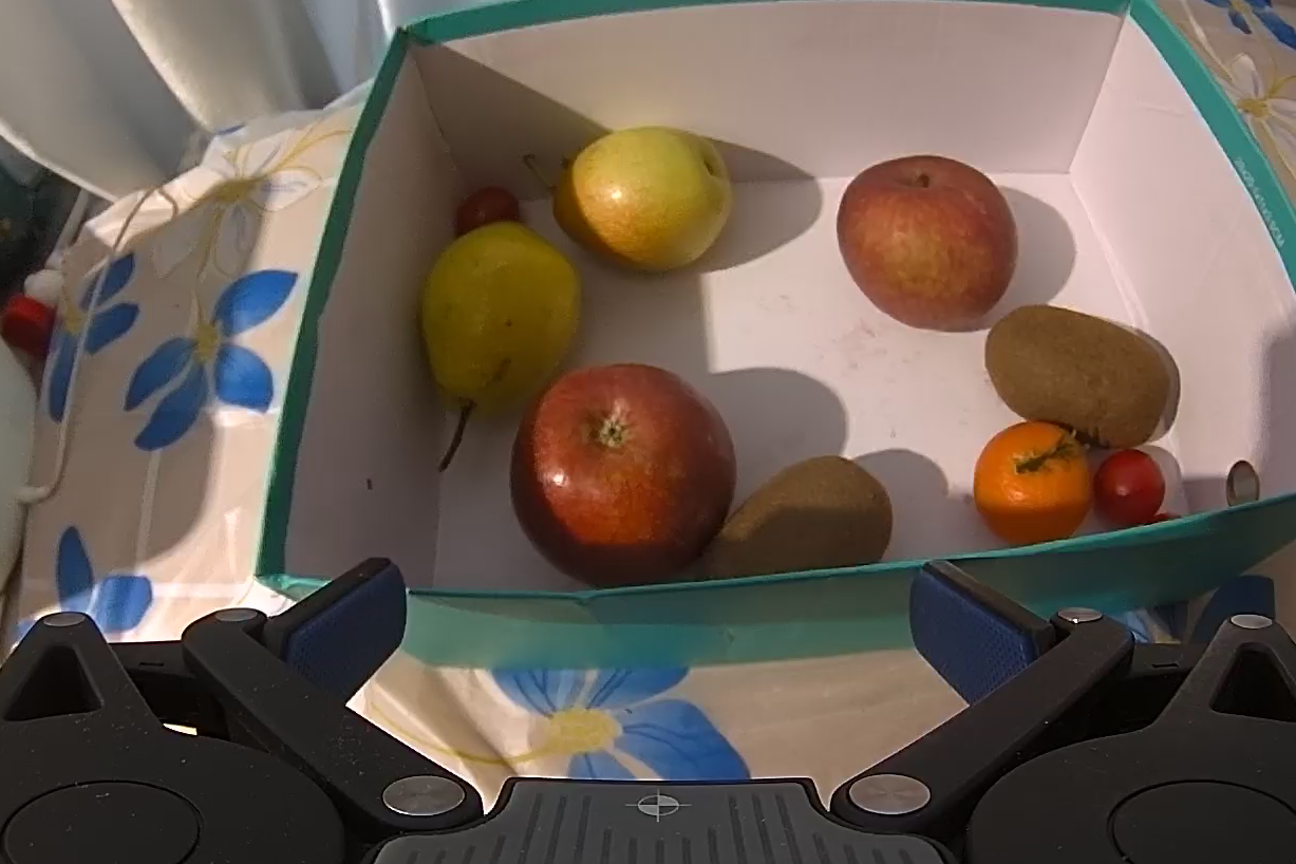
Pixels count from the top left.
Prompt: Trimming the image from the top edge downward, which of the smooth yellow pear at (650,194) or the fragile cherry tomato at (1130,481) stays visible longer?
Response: the fragile cherry tomato

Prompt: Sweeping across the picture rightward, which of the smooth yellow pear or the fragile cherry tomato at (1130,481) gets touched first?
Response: the smooth yellow pear

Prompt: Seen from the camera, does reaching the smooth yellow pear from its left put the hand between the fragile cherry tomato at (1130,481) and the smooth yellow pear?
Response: no

